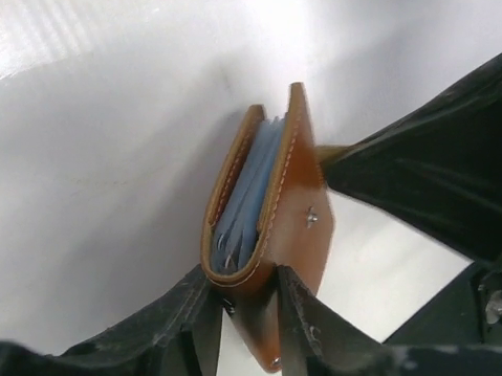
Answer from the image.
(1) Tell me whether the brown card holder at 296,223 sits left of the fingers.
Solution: No.
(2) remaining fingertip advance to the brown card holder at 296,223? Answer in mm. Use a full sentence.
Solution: Looking down the gripper's axis, the fingertips are behind the brown card holder at 296,223 by 13 mm.
